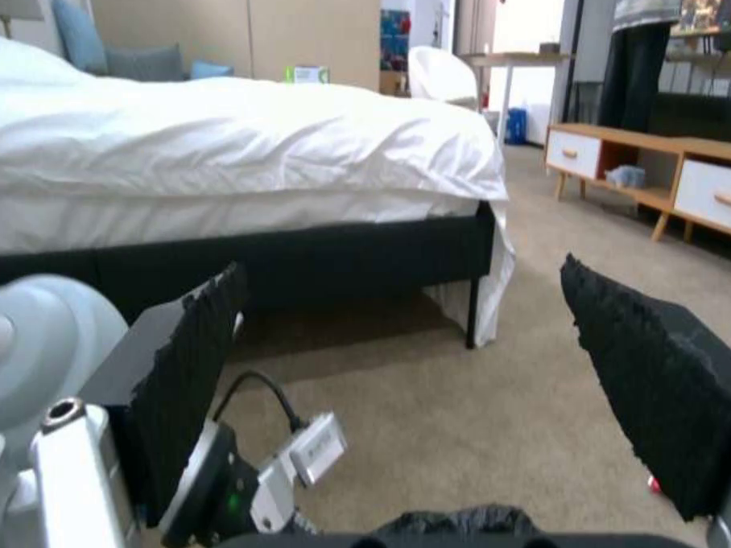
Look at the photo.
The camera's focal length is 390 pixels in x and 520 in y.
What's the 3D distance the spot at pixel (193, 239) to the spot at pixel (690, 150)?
2.2 metres.
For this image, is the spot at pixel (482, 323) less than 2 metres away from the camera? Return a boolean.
True
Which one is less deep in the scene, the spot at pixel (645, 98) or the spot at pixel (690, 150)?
The spot at pixel (690, 150).
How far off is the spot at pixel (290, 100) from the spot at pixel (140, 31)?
3.5 metres.
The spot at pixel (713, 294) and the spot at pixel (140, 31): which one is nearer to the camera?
The spot at pixel (713, 294).
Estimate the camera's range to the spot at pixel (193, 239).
0.9 metres.
